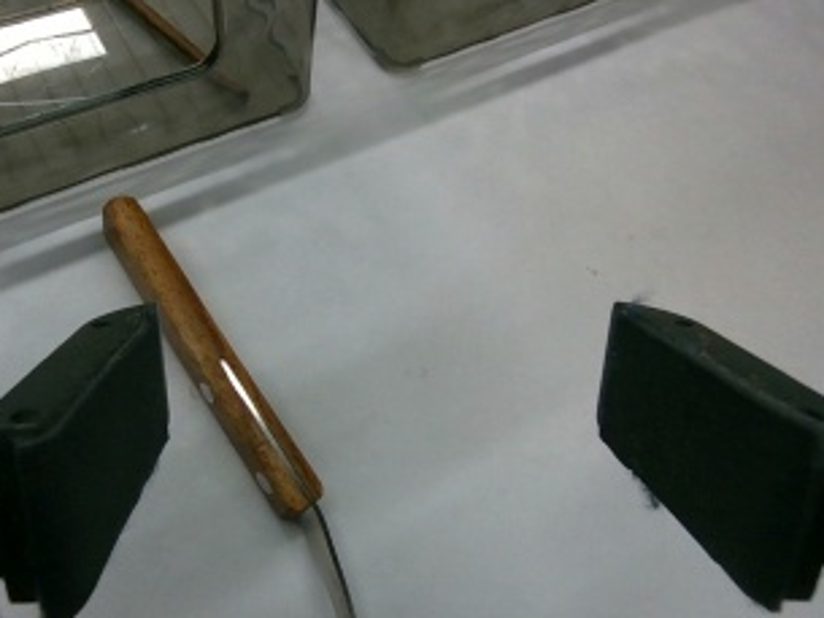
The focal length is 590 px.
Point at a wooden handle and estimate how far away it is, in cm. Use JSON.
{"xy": [287, 481], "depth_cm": 13.7}
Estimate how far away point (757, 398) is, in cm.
6.8
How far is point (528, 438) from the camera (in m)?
0.160
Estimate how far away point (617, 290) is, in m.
0.184
